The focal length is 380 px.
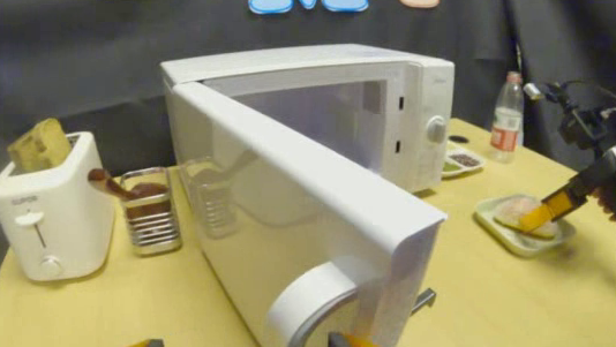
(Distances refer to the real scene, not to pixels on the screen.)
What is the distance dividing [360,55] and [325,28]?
38.8cm

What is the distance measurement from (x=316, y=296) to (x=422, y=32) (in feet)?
3.580

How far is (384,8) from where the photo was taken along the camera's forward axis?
36.87 inches

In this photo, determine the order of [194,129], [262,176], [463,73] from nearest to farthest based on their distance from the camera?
[262,176] < [194,129] < [463,73]

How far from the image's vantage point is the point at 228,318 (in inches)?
15.61

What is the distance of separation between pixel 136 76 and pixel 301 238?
65.2 cm

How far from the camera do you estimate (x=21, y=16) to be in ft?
1.640

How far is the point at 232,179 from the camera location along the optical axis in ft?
0.951

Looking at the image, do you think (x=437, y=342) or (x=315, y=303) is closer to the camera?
(x=315, y=303)

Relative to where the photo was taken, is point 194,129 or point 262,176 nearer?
point 262,176

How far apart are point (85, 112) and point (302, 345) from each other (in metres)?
0.709

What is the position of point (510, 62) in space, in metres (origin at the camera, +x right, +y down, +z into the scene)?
(0.762, -0.456, 1.156)

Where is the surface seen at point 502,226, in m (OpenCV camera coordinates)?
(0.339, 0.098, 0.567)

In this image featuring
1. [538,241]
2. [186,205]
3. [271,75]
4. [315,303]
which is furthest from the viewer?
[186,205]

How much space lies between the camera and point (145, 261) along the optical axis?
0.485 meters

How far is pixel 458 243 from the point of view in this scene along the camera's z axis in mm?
539

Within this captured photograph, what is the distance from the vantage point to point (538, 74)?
3.262 ft

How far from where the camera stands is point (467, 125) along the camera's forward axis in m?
1.093

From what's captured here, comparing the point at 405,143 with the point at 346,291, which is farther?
the point at 405,143

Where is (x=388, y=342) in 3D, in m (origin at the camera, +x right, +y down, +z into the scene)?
(0.049, 0.106, 0.185)

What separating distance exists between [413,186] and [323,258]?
1.625 feet

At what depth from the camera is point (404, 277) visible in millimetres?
154

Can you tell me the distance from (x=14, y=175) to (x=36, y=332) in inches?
9.49
